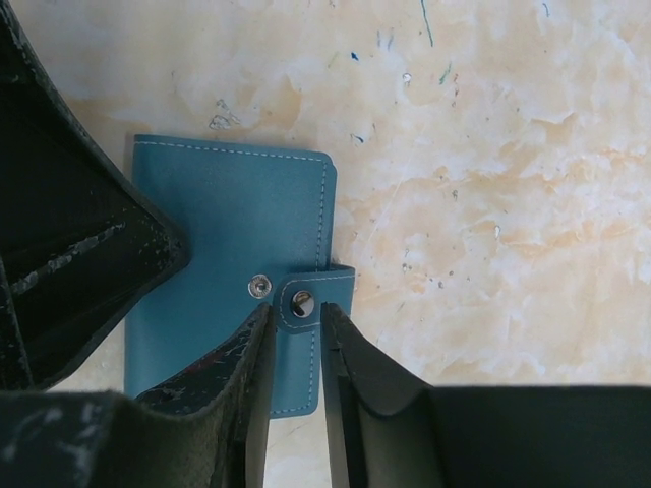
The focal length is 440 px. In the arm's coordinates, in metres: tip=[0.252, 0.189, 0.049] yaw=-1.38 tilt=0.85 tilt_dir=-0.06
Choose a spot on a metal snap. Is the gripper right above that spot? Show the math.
Metal snap: at (301, 300)
Going straight down, the gripper lands at: (283, 296)
Error right in the picture ~ 0.008 m
Error up in the picture ~ -0.002 m
Picture right, in the arm's axes = (cos(yaw), sin(yaw)) = (cos(-1.38), sin(-1.38)) = (0.190, -0.982)
Picture up, in the arm's axes = (-sin(yaw), cos(yaw)) = (0.982, 0.190)
Move = error right * picture right + error up * picture up = 0.008 * (0.190, -0.982) + (-0.002) * (0.982, 0.190) = (0.000, -0.008) m
Goal = tip + move = (0.252, 0.189) + (0.000, -0.008) = (0.252, 0.181) m
Length of the move = sqrt(0.000**2 + (-0.008)**2) = 0.008 m
Lined up (within 0.02 m)? 0.008 < 0.02, so yes
